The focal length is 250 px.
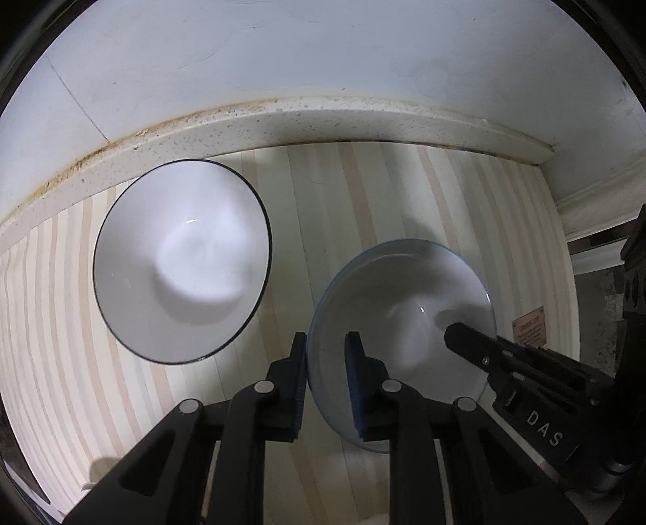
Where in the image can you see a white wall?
[323, 53]

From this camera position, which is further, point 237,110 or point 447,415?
point 237,110

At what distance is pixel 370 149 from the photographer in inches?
9.74

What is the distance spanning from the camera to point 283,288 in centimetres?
20.5

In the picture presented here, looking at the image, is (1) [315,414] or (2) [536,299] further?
(2) [536,299]

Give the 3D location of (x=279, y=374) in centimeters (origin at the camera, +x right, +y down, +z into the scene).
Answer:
(-1.9, 3.7, 8.5)

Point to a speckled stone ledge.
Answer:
[283,121]

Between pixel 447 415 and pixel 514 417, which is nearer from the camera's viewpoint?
pixel 447 415

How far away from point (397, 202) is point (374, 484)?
0.292 m

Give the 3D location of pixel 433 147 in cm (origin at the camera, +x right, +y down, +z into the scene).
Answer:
(13.2, -15.8, 26.9)

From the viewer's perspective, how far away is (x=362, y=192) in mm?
237

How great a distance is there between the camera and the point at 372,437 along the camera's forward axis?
2.45 inches

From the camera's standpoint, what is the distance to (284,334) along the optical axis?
19.6cm

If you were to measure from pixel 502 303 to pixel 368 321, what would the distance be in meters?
0.206

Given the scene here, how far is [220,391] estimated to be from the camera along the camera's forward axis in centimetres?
17.4

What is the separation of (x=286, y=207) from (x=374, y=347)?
142 millimetres

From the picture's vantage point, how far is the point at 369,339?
15.3 centimetres

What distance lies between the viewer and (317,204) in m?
0.225

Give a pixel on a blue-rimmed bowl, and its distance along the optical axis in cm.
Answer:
[400, 307], 15.5 cm

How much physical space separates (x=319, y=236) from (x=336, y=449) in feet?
0.637

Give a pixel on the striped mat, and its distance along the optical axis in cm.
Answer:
[323, 194], 22.9 cm
